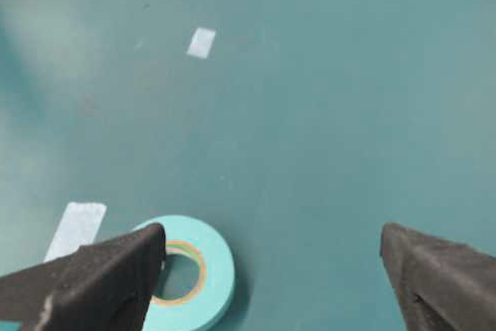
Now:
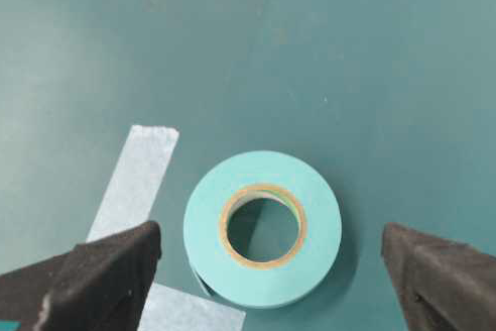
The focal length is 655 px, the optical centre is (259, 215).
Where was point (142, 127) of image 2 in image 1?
[77, 204]
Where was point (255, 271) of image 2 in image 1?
[167, 308]
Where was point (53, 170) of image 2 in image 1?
[3, 240]
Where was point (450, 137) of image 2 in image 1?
[320, 200]
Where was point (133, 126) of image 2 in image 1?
[69, 203]
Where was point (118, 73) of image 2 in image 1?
[57, 163]
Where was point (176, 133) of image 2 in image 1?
[104, 207]
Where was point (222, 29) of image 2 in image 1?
[140, 127]
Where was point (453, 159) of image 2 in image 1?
[323, 217]
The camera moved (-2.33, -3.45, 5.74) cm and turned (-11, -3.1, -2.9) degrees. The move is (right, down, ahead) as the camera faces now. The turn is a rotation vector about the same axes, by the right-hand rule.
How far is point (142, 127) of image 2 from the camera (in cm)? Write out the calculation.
Match in image 1: (77, 204)
Lens distortion: small
Corrected for the turn = (77, 204) rotated by (11, 3.1, 2.9) degrees = (115, 69)
Disparity in y = 69 − 127 = -58 px
Pixels from centre = 69 − 215 = -146 px
Depth = (focal length × move down − pixels from centre × move ahead) / disparity = (655 × (-3.45) − (-146) × 5.74) / (-58) = (-2259.75 − (-838.04)) / (-58) = -1421.71 / (-58) = 24.5 cm
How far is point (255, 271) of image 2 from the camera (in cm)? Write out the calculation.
Match in image 1: (167, 308)
Lens distortion: small
Corrected for the turn = (167, 308) rotated by (11, 3.1, 2.9) degrees = (202, 178)
Disparity in y = 178 − 271 = -93 px
Pixels from centre = 178 − 215 = -37 px
Depth = (focal length × move down − pixels from centre × move ahead) / disparity = (655 × (-3.45) − (-37) × 5.74) / (-93) = (-2259.75 − (-212.38)) / (-93) = -2047.37 / (-93) = 22.0 cm
